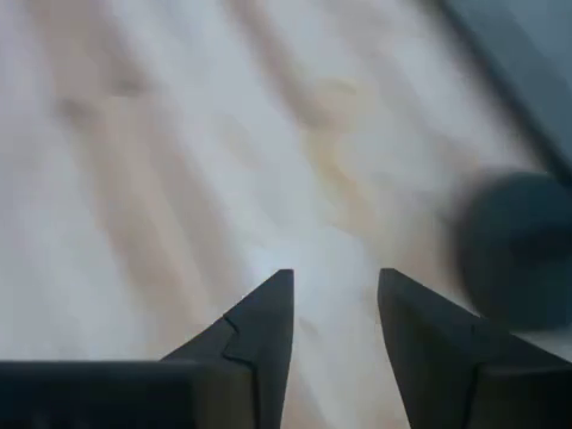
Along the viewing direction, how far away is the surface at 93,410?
around 0.037 m
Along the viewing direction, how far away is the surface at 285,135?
around 0.350 m
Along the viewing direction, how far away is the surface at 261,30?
around 0.389 m
